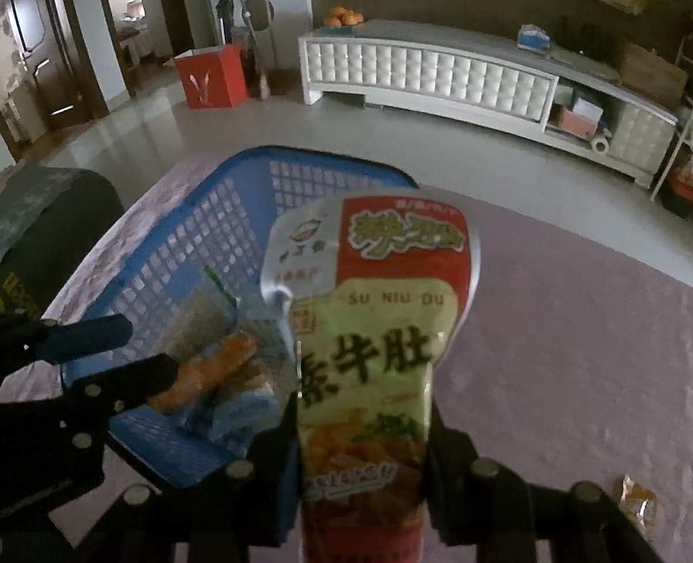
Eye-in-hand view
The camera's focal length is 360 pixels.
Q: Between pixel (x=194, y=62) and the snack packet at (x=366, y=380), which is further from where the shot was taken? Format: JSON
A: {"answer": "pixel (x=194, y=62)"}
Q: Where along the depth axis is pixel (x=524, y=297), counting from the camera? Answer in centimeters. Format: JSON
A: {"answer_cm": 33.1}
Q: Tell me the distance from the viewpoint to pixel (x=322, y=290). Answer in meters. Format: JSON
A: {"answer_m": 0.103}
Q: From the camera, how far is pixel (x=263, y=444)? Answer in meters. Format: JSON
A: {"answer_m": 0.085}
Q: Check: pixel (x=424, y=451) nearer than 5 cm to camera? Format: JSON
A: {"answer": false}
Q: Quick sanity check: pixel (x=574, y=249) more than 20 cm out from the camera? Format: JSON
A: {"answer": true}
